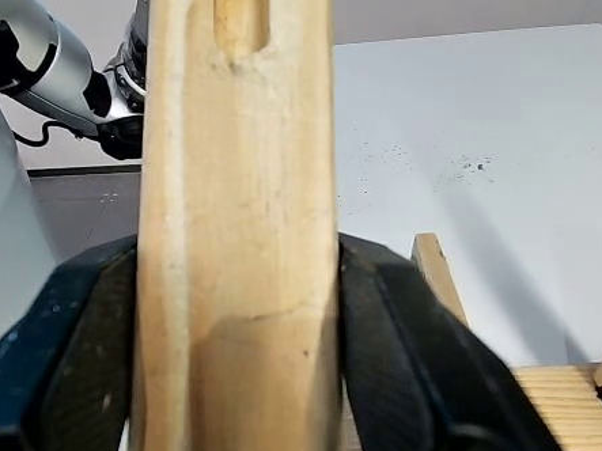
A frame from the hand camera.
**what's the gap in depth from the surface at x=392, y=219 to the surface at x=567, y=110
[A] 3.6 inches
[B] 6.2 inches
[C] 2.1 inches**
B

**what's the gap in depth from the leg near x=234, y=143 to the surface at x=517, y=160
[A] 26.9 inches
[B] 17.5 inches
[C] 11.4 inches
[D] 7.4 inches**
B

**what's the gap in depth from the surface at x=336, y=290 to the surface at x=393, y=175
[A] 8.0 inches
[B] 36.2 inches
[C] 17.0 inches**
C

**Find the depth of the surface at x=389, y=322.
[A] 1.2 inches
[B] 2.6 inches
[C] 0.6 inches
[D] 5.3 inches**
B

